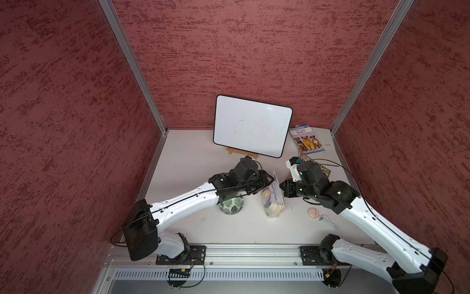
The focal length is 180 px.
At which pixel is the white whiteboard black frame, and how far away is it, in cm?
(259, 129), 97.5 cm
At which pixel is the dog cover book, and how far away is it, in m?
(307, 143), 1.131 m
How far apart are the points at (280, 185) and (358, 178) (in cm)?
58.6
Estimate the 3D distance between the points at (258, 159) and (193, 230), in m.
0.516
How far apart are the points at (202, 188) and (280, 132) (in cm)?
58.2
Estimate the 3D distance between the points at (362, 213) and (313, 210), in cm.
44.2
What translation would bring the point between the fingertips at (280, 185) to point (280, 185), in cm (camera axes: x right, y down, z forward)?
-0.2, -0.1, -0.7
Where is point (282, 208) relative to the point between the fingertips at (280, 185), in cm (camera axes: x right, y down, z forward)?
1.8, 10.8, 3.7
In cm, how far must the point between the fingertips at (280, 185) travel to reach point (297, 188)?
12.5
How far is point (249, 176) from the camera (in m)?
0.583
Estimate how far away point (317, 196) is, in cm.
52.9
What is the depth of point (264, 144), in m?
0.983
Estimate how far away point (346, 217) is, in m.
0.482
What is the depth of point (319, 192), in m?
0.532
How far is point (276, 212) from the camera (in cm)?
79.7
